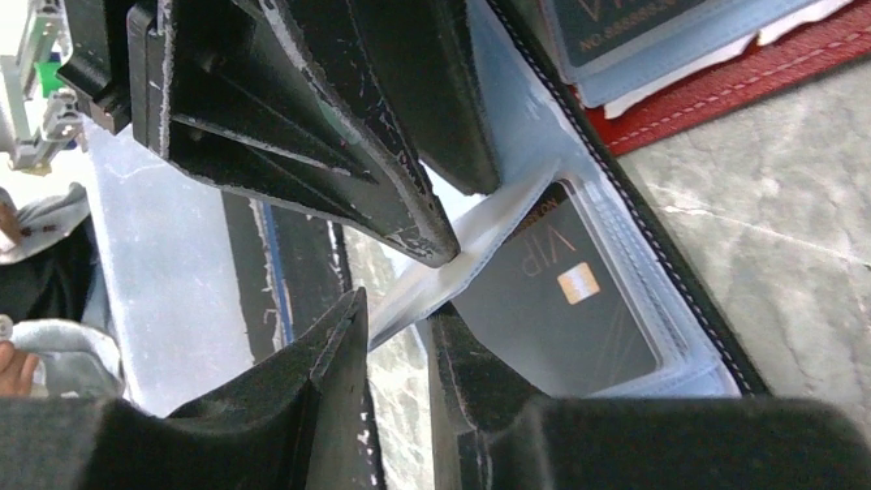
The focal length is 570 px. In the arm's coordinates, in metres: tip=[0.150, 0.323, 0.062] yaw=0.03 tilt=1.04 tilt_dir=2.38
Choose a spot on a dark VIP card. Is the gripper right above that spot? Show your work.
Dark VIP card: at (542, 308)
Going straight down, the gripper lands at: (518, 273)
Gap right in the image ≈ 0.010 m
Gap up in the image ≈ -0.009 m
Image right, in the arm's axes = (cos(yaw), sin(yaw)) = (cos(0.03), sin(0.03)) = (1.000, 0.030)
Image up, in the arm's axes = (-sin(yaw), cos(yaw)) = (-0.030, 1.000)
Move = gap right * image right + gap up * image up = 0.010 * (1.000, 0.030) + (-0.009) * (-0.030, 1.000) = (0.010, -0.009) m
Goal = tip + move = (0.150, 0.323) + (0.010, -0.009) = (0.160, 0.314) m
Length of the move = sqrt(0.010^2 + (-0.009)^2) = 0.013 m
Lined up (within 0.02 m)? 0.013 < 0.02, so yes
